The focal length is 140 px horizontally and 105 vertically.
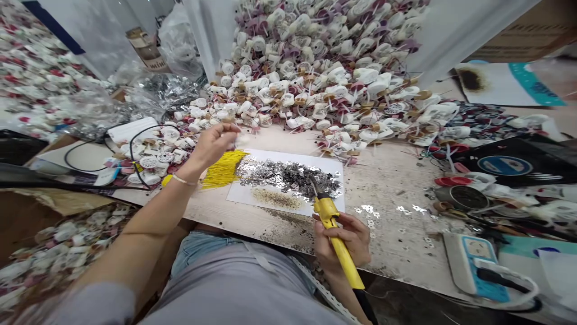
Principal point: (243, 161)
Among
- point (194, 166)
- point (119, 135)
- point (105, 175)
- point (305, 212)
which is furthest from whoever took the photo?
point (119, 135)

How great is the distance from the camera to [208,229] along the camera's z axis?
458 millimetres

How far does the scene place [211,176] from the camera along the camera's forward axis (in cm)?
39.6

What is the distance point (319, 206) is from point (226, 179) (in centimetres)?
23.6

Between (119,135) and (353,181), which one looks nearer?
(353,181)

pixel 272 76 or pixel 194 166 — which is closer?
pixel 194 166

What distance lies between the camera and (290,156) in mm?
411

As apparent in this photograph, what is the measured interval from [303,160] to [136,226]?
41.5 centimetres

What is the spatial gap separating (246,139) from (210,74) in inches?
11.73

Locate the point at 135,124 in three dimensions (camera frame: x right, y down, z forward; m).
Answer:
(-0.363, -0.165, 0.472)

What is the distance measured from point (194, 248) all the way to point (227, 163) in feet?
1.05

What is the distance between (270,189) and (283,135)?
23.1cm

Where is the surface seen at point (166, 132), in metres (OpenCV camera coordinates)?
(-0.223, -0.114, 0.411)

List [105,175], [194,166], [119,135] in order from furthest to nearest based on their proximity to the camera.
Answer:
[119,135] > [105,175] > [194,166]

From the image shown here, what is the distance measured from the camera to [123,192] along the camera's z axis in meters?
0.40

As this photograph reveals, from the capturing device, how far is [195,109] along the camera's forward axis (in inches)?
19.04

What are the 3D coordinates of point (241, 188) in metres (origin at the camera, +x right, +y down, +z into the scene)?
(-0.005, 0.097, 0.377)

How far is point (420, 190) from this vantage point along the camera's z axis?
0.34 metres

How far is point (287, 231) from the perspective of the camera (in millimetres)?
317

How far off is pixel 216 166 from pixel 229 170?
4.4 centimetres

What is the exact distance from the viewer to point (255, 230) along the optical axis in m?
0.32

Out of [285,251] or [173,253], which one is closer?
[285,251]

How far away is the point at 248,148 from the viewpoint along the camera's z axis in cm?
43.4
